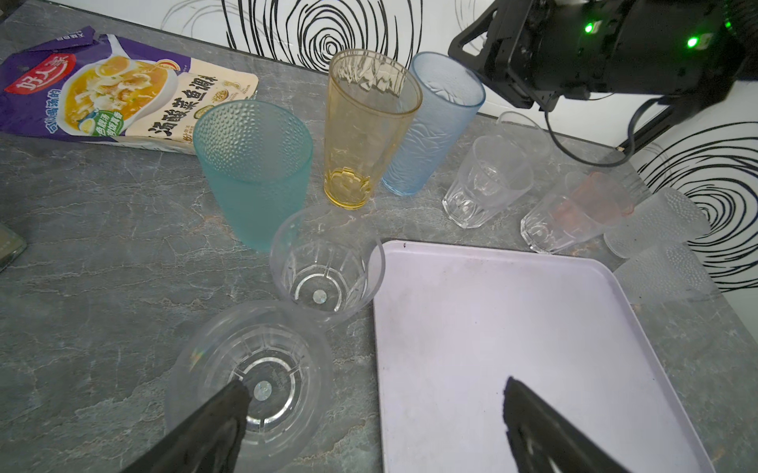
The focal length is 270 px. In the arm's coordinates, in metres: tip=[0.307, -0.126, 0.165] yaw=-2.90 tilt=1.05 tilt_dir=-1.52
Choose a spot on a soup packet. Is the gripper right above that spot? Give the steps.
Soup packet: pixel (106, 89)
Spot straight below the gripper: (320, 402)
Gap right in the image: about -0.258 m
Gap up in the image: about 0.271 m
Image right, in the arm's axes = (cos(yaw), sin(yaw)) = (cos(-2.90), sin(-2.90)) = (-0.971, -0.239)
Image up, in the arm's axes = (-sin(yaw), cos(yaw)) = (0.239, -0.971)
Move = gap right * image right + gap up * image up = -0.258 * (-0.971, -0.239) + 0.271 * (0.239, -0.971) = (0.315, -0.201) m
New position = tip + move = (0.307, -0.126) + (0.315, -0.201) = (0.622, -0.327) m
Length of the move = sqrt(0.315^2 + (-0.201)^2) = 0.374 m
Lined up (within 0.02 m)? 0.374 >= 0.02, so no
